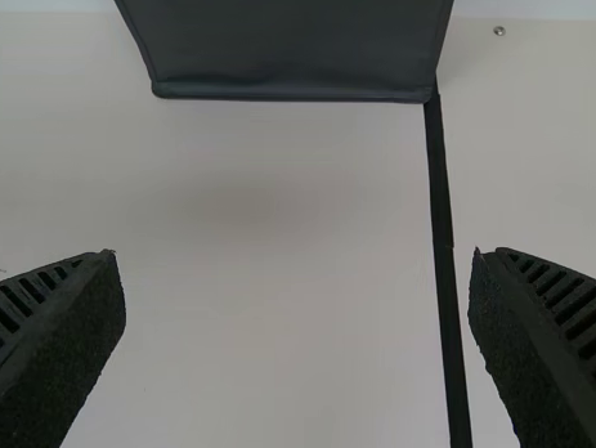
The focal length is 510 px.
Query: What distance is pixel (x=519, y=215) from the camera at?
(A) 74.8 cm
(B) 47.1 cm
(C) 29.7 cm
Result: B
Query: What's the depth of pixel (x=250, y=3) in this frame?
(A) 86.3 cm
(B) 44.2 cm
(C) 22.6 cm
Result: B
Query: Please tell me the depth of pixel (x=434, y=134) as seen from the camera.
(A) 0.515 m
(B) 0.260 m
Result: A
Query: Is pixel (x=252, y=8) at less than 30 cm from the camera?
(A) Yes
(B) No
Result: B
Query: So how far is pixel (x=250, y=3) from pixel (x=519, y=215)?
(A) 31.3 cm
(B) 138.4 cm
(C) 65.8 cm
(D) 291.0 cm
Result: A
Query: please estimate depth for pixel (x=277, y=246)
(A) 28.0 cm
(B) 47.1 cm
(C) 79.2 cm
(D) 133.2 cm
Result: B
